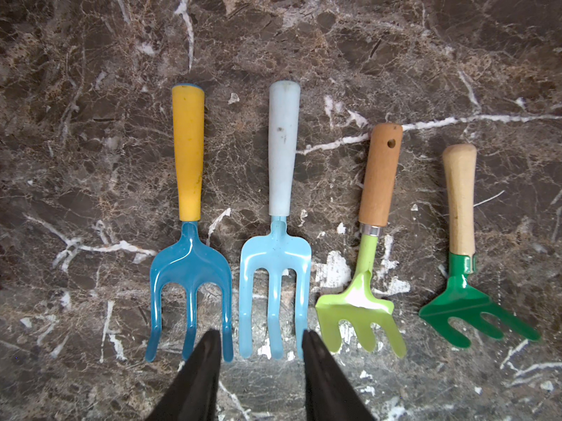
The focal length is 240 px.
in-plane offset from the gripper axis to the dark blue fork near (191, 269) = left: 6 centimeters, down: 5 centimeters
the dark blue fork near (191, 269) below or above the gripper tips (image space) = above
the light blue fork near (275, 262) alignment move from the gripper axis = right: 1 centimeter, down: 4 centimeters
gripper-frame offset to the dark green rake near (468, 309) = right: 19 centimeters, down: 9 centimeters, forward: 9 centimeters
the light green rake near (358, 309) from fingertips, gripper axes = right: 9 centimeters, down: 9 centimeters, forward: 9 centimeters
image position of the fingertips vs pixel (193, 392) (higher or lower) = higher
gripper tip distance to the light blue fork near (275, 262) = 11 centimeters
